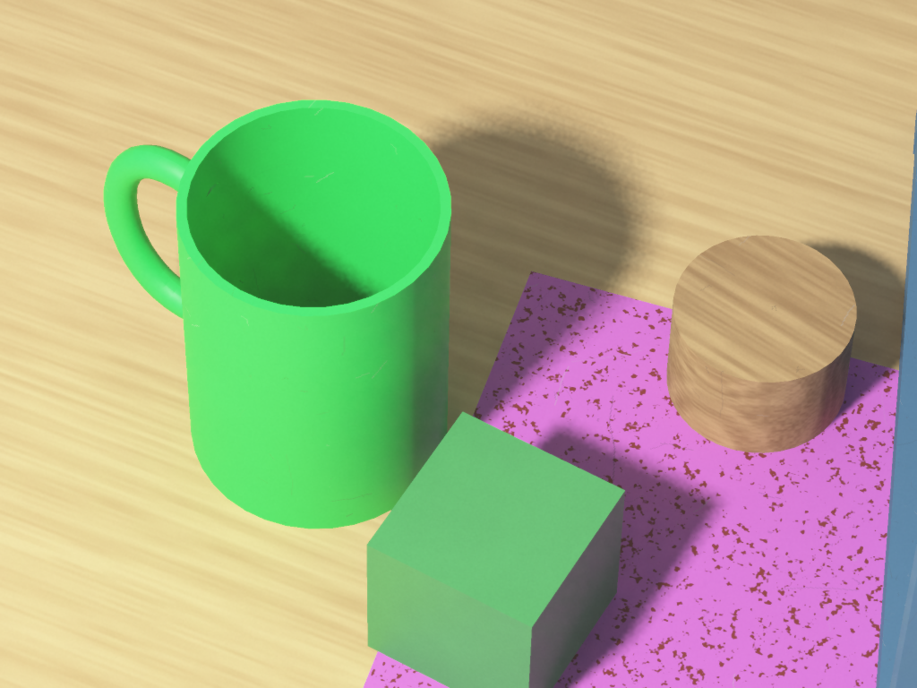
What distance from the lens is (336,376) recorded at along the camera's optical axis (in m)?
1.144

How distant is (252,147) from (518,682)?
17.2 centimetres

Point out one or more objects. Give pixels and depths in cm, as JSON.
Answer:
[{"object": "mug", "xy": [304, 240], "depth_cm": 121.4}]

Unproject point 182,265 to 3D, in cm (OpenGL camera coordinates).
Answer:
(-7.8, 2.2, -114.7)

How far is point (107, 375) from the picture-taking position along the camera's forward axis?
48.73 inches

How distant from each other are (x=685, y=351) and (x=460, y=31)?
16.9 centimetres

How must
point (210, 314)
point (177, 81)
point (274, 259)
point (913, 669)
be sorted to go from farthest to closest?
point (177, 81)
point (274, 259)
point (210, 314)
point (913, 669)

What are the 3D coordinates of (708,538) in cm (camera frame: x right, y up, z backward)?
(7.4, -5.8, -120.5)

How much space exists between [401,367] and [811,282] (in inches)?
5.46

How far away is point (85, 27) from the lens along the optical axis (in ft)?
4.332

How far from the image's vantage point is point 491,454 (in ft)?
3.796

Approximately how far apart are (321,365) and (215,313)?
0.033m

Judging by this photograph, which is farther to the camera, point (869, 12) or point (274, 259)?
point (869, 12)

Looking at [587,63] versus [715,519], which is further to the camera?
[587,63]

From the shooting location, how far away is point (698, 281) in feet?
3.989

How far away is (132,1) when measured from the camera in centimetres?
132.7

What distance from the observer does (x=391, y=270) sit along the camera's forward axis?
1.214 meters

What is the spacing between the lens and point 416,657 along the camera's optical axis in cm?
117.0
